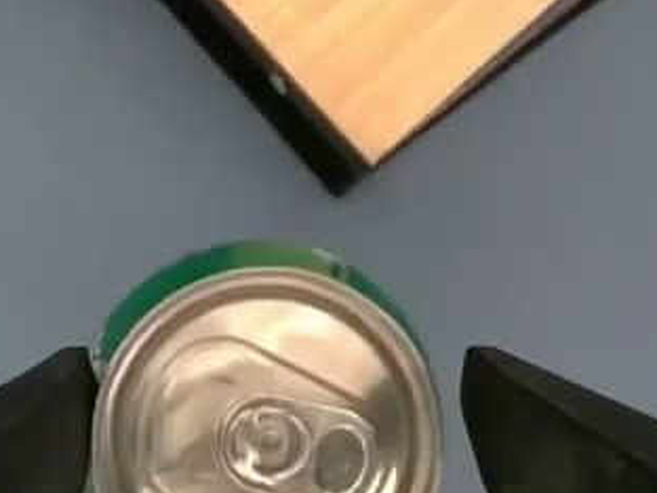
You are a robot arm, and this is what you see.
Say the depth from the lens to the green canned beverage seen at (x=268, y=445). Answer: 9.5 cm
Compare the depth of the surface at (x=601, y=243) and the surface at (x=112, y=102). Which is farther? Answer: the surface at (x=601, y=243)
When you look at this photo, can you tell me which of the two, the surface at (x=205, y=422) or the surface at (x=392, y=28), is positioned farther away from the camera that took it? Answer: the surface at (x=392, y=28)
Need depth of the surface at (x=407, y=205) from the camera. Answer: 23.4 cm
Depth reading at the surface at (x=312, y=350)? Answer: 9.8 cm
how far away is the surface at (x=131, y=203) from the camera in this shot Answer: 21.0 cm
